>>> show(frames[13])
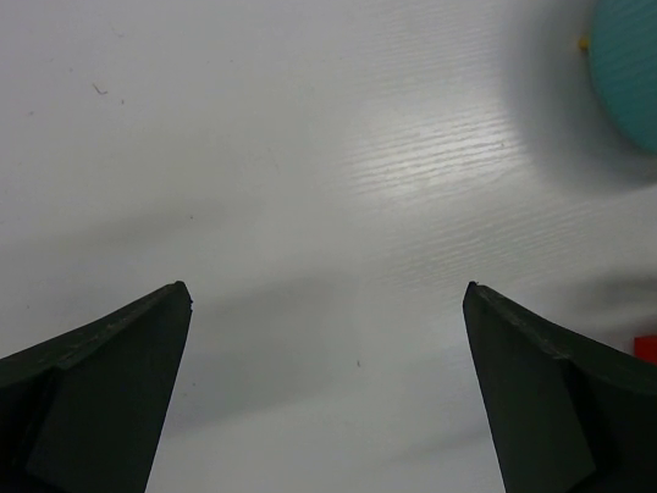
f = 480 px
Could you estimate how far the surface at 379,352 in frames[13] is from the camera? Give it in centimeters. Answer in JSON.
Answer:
{"estimate_cm": 29.6}
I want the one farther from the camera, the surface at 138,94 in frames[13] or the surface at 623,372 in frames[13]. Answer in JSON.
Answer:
{"estimate": "surface at 138,94 in frames[13]"}
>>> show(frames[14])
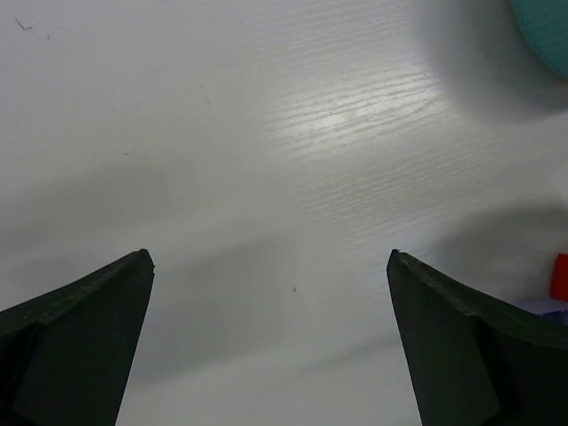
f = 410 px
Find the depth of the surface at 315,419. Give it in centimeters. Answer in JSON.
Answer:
{"estimate_cm": 28.1}
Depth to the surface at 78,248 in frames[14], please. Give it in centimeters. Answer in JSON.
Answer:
{"estimate_cm": 24.6}
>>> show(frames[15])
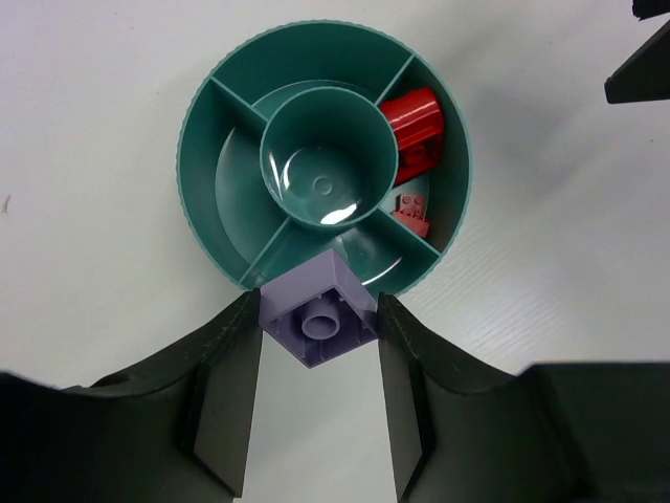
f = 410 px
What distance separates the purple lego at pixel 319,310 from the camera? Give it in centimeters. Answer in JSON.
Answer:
{"estimate_cm": 14.9}
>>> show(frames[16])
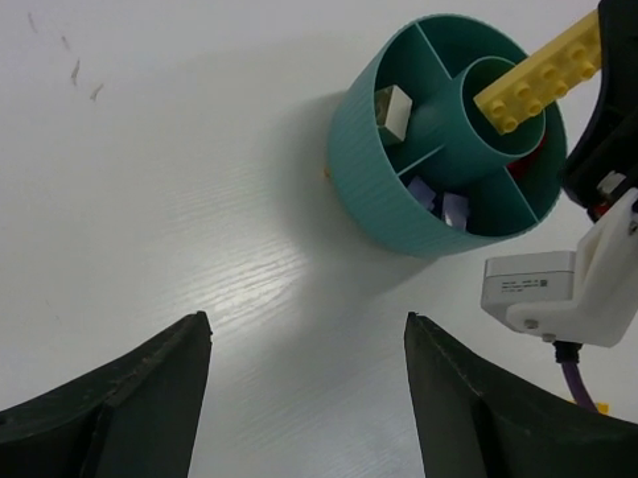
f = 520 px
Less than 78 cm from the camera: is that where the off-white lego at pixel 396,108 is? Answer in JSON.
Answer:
{"estimate": true}
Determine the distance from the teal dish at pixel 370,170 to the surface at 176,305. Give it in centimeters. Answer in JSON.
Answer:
{"estimate_cm": 14.6}
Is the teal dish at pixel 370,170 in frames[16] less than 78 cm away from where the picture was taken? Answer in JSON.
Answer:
{"estimate": true}
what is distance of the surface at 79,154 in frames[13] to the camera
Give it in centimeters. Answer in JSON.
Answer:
{"estimate_cm": 27.4}
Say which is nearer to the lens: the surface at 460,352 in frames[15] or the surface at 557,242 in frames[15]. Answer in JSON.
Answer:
{"estimate": "surface at 460,352 in frames[15]"}
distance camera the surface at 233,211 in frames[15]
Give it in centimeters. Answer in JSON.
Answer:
{"estimate_cm": 27.1}
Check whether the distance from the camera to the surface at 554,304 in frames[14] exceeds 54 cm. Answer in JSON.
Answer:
{"estimate": false}
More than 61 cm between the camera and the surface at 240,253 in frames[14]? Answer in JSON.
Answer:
{"estimate": false}
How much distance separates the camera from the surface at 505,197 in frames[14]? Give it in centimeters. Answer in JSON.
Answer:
{"estimate_cm": 27.8}
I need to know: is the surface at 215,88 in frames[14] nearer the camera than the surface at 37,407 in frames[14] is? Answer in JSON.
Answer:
{"estimate": false}
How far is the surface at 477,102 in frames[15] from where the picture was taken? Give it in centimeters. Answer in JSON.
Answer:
{"estimate_cm": 30.6}
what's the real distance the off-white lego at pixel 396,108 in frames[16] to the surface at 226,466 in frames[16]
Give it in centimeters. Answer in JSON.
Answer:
{"estimate_cm": 24.8}
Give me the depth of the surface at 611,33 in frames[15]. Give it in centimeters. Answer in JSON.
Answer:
{"estimate_cm": 31.3}
